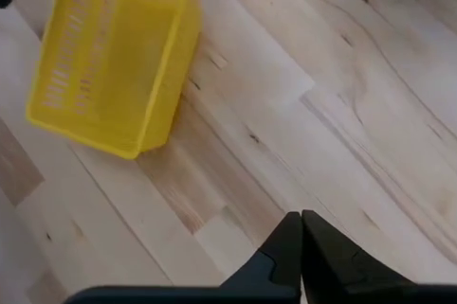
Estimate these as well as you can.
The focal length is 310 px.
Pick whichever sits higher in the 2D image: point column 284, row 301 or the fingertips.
the fingertips
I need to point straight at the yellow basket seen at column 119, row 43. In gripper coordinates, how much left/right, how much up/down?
left: 16.2 cm; up: 7.0 cm
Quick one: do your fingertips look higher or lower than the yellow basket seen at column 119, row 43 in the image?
lower
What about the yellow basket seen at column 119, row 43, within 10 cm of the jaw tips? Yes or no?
no
